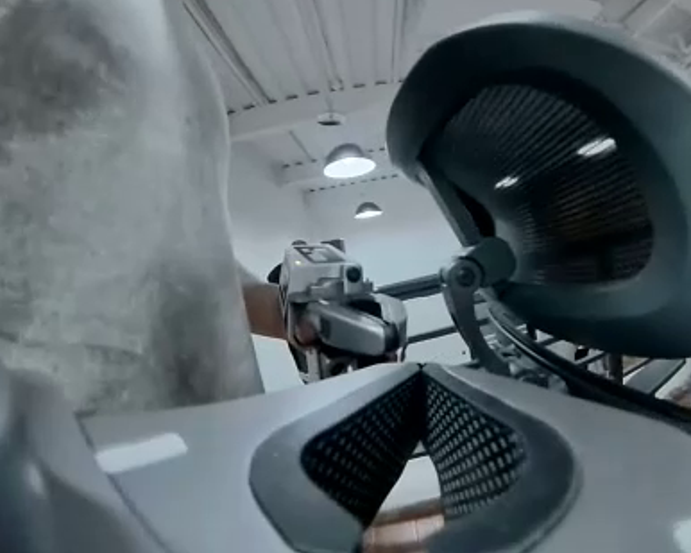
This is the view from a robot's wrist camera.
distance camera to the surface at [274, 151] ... 3.99 metres.
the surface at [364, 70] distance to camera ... 2.25 metres.
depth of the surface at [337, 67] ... 2.19 metres.
